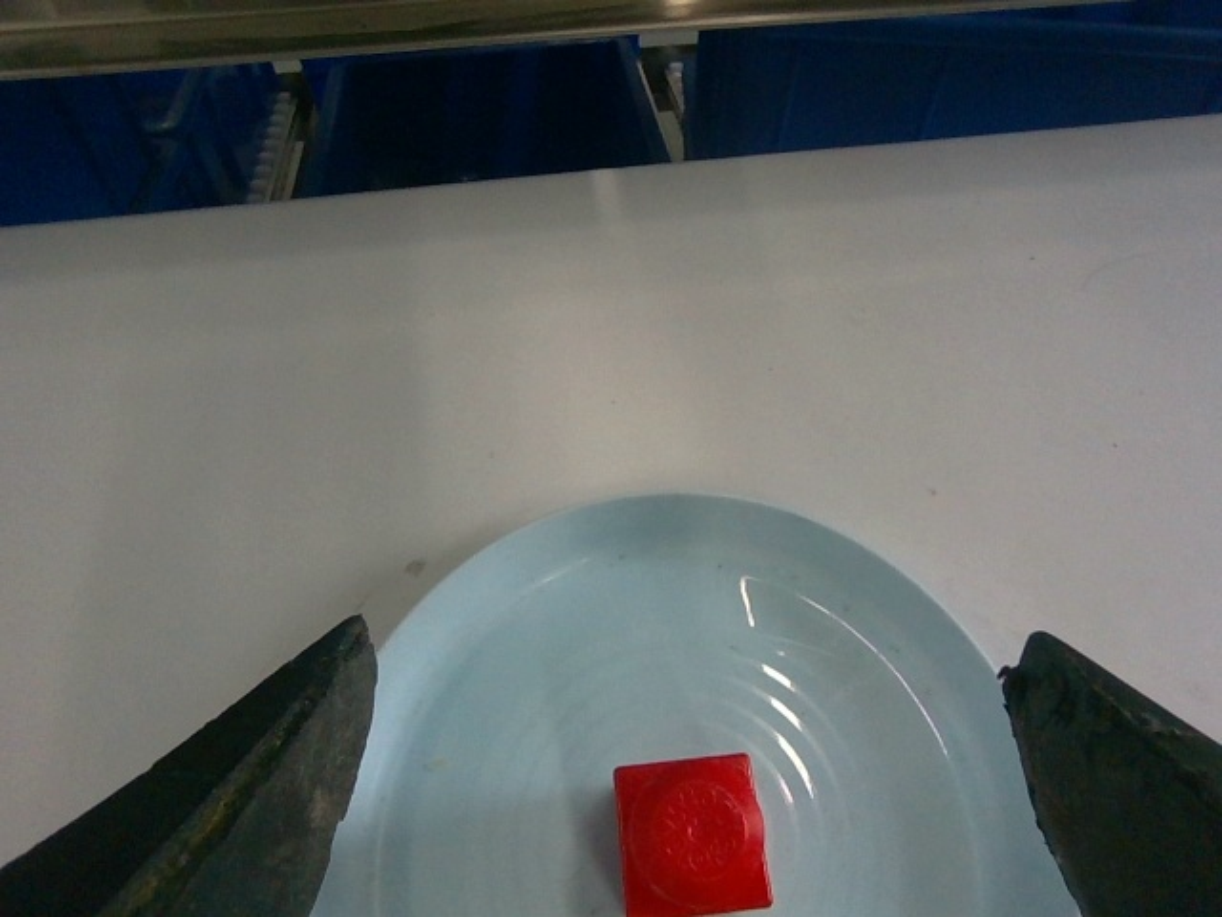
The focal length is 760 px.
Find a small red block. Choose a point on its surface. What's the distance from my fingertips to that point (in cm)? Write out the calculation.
Where the fingertips would meet: pixel (689, 647), depth ≈ 10.1 cm
Small red block: pixel (695, 835), depth ≈ 15.0 cm
Ahead = object depth - fingertip depth = 15.0 - 10.1 = 4.9 cm
Right of the fingertips ≈ 0.6 cm
Down from the fingertips ≈ 4.8 cm
Straight-line distance = √(ahead² + right² + down²) = √(4.9² + 0.6² + 4.8²) = 6.9 cm
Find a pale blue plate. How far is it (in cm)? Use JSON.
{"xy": [575, 767], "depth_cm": 20.4}
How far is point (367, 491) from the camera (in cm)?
25.0
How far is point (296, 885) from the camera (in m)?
0.08
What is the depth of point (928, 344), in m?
0.29
